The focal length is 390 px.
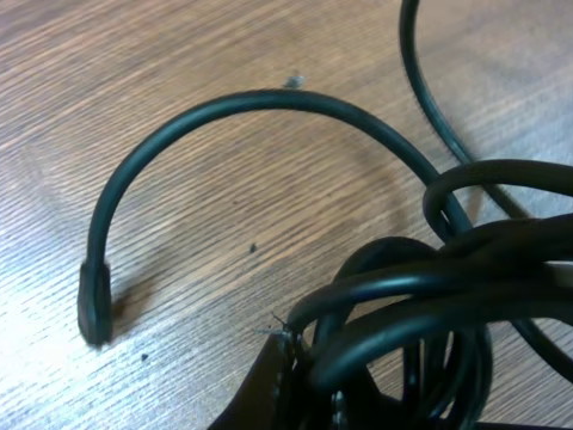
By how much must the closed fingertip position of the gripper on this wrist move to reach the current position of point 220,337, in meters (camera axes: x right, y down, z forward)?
(-0.033, 0.018, 0.071)

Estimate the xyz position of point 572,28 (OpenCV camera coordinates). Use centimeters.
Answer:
(14.7, -9.6, 18.7)

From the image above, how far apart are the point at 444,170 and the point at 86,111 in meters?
0.167

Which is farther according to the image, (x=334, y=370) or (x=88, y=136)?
(x=88, y=136)

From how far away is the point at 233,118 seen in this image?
18.0 centimetres

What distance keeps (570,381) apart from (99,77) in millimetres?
252

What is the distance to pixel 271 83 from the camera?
183mm

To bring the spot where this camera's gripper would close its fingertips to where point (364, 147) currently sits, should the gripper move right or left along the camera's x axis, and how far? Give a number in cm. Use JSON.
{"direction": "right", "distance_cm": 3.1}

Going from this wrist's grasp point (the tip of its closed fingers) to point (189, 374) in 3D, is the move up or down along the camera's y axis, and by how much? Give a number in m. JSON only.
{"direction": "down", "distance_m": 0.032}

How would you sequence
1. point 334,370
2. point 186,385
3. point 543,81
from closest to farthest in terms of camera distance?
point 334,370
point 186,385
point 543,81

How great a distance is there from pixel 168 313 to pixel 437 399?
4.35 inches

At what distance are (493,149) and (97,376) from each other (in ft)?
0.663

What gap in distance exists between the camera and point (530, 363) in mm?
163

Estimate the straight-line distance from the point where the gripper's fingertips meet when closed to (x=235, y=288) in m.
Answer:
0.078

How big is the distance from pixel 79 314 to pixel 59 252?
0.029 metres

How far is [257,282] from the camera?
0.554 ft

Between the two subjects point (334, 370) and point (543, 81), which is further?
point (543, 81)

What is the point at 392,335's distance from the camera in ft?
0.224

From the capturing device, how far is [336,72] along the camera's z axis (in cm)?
18.4

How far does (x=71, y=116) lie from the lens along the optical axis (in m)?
0.181

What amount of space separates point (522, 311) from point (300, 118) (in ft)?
0.442

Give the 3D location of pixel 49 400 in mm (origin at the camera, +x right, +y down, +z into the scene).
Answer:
(-96, 75, 162)

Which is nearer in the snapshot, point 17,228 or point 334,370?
point 334,370

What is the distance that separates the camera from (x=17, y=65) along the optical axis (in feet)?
0.606

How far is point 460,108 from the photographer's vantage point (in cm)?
18.1

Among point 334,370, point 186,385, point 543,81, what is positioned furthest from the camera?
point 543,81

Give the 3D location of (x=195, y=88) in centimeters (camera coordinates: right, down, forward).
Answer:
(-4.2, -5.9, 18.3)
